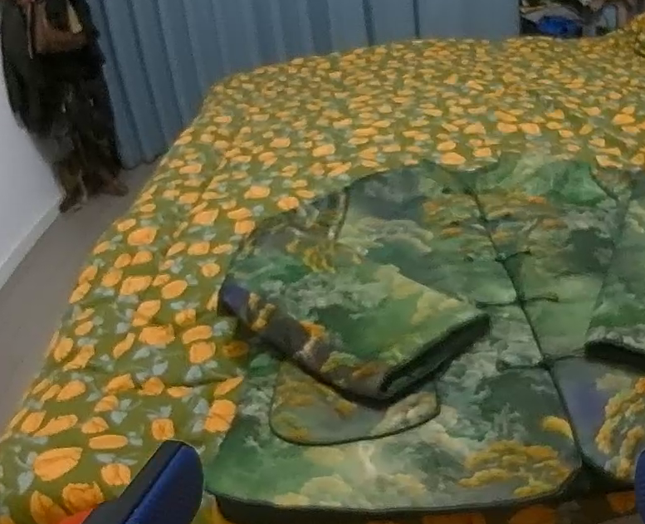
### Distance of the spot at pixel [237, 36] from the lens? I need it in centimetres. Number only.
247.3

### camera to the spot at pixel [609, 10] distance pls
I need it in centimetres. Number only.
214.1

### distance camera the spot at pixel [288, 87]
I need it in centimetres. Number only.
155.6

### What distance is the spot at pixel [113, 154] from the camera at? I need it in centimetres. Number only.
267.5

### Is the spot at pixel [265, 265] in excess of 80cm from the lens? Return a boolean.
False

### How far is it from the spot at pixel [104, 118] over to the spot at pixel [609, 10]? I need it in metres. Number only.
2.654

